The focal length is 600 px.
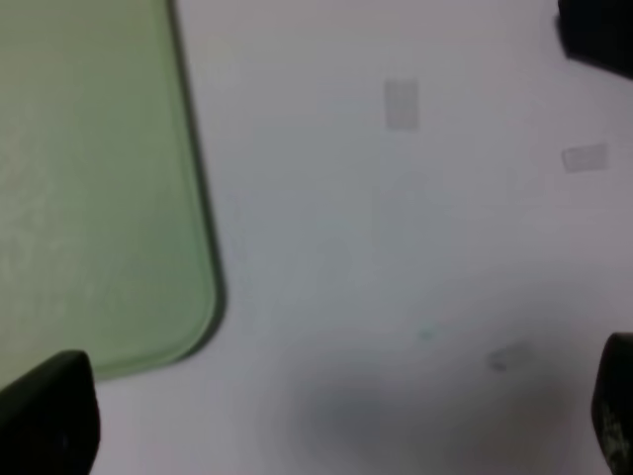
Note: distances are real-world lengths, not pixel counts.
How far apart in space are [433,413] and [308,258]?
112mm

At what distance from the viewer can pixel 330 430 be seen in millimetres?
331

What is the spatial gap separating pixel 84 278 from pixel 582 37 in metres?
0.33

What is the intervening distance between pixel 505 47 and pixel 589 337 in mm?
184

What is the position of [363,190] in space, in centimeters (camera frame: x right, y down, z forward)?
(2.8, -2.5, 34.9)

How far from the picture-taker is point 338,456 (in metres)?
0.33

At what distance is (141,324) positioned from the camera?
0.32 m

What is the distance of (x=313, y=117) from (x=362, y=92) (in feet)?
0.11

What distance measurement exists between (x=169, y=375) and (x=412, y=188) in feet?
0.56

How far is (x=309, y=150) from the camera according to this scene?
34.6cm

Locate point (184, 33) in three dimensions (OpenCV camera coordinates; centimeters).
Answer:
(-7.4, -11.3, 34.1)

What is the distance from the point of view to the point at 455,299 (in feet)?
1.15

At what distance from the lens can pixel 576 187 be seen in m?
0.37

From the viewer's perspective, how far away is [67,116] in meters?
0.33

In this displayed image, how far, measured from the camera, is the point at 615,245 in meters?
0.37

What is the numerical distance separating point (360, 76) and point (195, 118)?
0.10 meters

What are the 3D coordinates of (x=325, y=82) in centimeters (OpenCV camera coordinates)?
(0.6, -8.8, 35.3)

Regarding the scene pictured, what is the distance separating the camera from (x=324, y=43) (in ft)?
1.17
